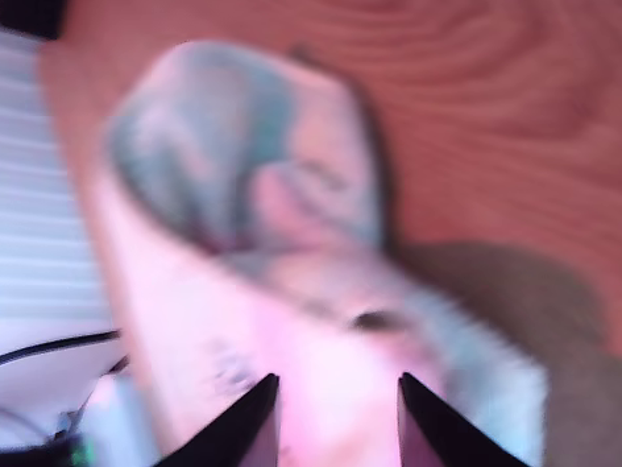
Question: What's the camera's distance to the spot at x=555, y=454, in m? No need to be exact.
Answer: Roughly 0.14 metres.

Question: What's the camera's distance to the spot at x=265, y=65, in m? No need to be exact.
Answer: Roughly 0.26 metres.

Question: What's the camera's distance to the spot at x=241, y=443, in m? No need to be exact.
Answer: Roughly 0.10 metres.

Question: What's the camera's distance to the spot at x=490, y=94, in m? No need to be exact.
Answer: Roughly 0.17 metres.

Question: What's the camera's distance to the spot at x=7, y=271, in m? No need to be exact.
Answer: Roughly 0.94 metres.

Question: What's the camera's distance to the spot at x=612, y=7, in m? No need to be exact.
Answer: Roughly 0.15 metres.

